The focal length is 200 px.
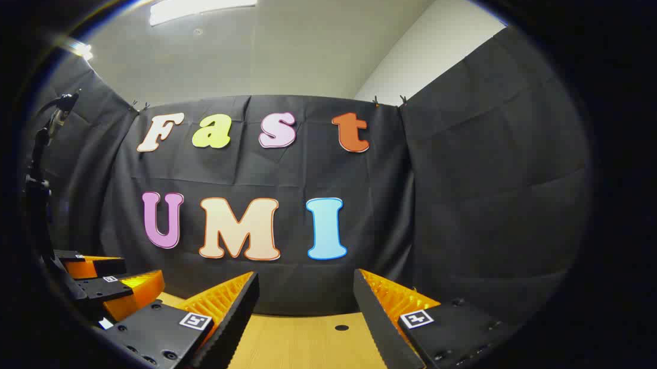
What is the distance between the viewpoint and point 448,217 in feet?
2.378

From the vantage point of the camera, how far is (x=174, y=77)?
144.2 centimetres

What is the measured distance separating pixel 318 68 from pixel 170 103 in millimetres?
1737

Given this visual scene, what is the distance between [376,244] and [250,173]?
2.253 ft

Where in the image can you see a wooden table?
(308, 355)

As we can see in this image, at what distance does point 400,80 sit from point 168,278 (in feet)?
7.423

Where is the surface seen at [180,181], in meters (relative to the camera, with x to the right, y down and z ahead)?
(-0.671, -0.021, 0.685)

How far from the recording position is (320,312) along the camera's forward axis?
672 mm

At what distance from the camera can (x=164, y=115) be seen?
77.2 cm

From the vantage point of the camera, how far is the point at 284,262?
70.7 centimetres

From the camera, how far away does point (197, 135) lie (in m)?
0.787

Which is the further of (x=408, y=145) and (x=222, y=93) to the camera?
(x=222, y=93)

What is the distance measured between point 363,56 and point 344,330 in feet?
8.725

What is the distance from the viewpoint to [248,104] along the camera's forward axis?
36.56 inches

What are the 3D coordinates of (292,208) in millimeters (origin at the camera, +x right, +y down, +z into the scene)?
(-153, 114, 799)

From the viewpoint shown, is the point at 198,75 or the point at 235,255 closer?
the point at 235,255

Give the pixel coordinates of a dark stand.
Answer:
(39,176)

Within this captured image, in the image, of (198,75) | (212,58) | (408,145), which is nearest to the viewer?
(408,145)

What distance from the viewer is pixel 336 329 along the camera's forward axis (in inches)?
22.48
